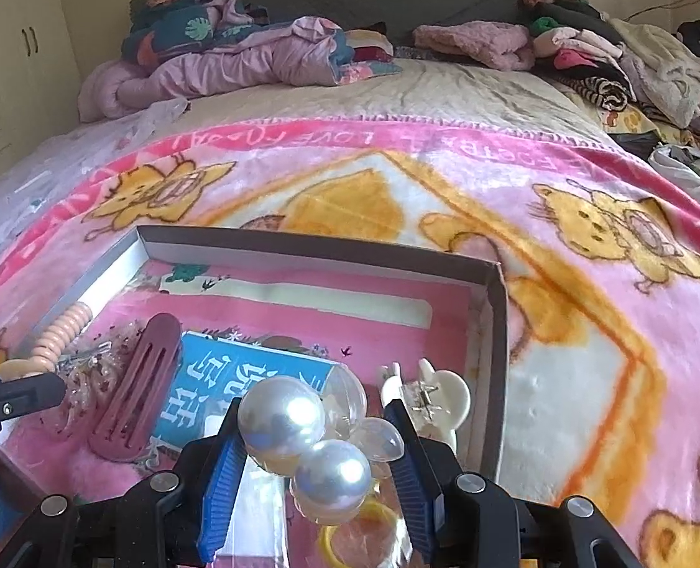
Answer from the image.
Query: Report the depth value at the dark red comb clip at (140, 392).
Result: Around 19.2cm
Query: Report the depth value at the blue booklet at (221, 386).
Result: Around 21.1cm
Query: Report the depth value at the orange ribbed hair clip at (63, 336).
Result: Around 16.8cm
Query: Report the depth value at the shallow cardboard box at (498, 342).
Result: Around 19.3cm
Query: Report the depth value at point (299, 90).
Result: Around 98.6cm
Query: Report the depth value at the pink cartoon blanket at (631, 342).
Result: Around 21.9cm
